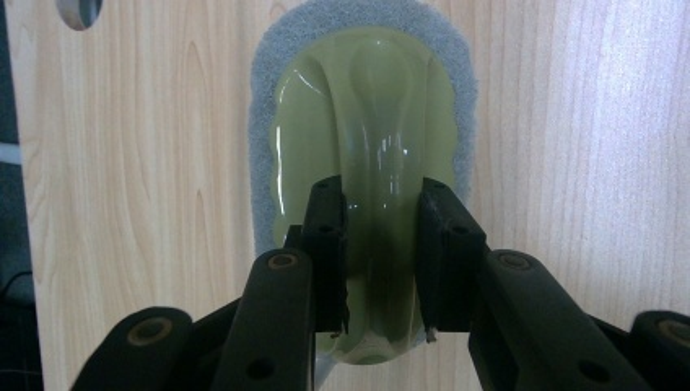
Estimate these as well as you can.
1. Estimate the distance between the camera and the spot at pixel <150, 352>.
5.3 cm
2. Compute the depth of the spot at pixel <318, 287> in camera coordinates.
7.9 cm
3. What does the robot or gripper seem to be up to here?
Gripping a scrubber by its handle
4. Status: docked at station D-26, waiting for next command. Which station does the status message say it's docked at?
D-26
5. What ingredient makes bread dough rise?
Yeast
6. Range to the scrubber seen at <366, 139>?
9.6 cm
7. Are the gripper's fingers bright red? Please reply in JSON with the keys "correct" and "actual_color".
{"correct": false, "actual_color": "black"}
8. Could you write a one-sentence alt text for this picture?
A black two-fingered gripper closes around the glossy handle of a scrubber above a pale wood-grain surface.
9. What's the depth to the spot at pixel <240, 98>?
22.0 cm
